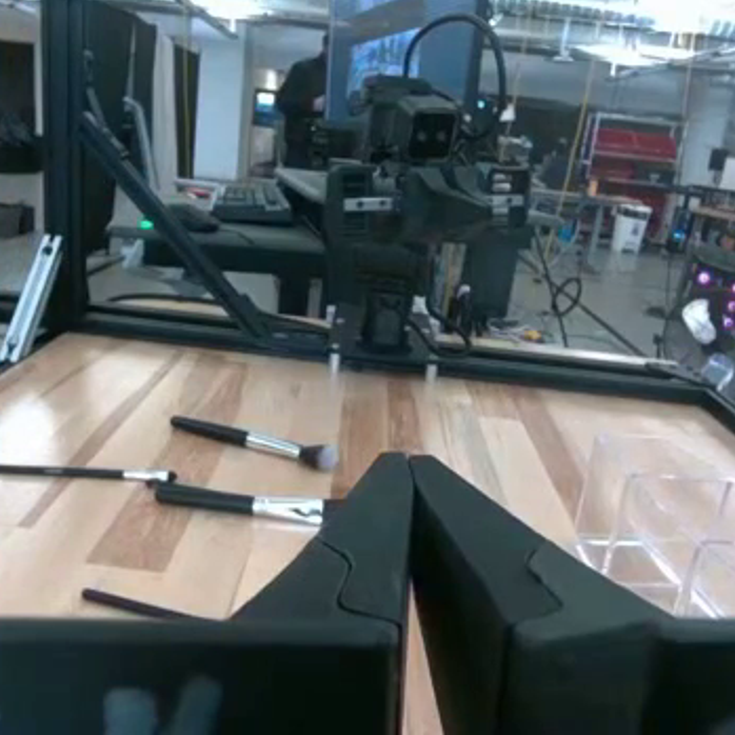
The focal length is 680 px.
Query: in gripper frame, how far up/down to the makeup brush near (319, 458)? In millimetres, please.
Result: down 199 millimetres
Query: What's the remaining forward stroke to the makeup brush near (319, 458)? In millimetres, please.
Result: 365 millimetres
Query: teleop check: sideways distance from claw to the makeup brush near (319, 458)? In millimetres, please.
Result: left 28 millimetres
